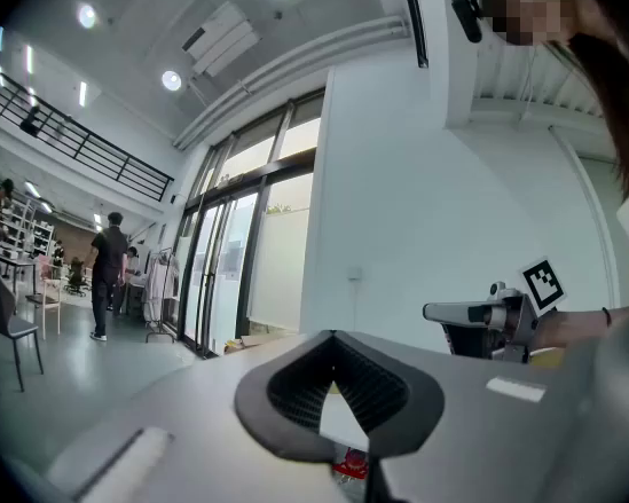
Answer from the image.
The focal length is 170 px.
the point at <322, 162> vs the point at <282, 141> closest - The point at <322, 162>
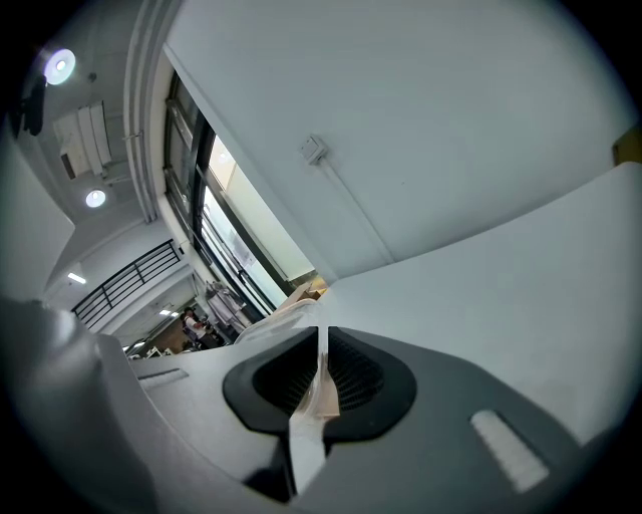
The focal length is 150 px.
the point at <358, 227> vs the point at <366, 319> closest - The point at <366, 319>
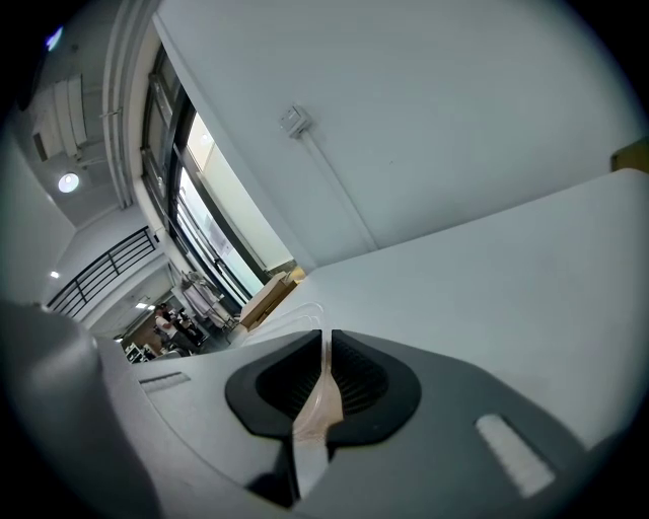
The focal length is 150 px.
the point at <197, 289> vs the point at <254, 175> closest - The point at <254, 175>
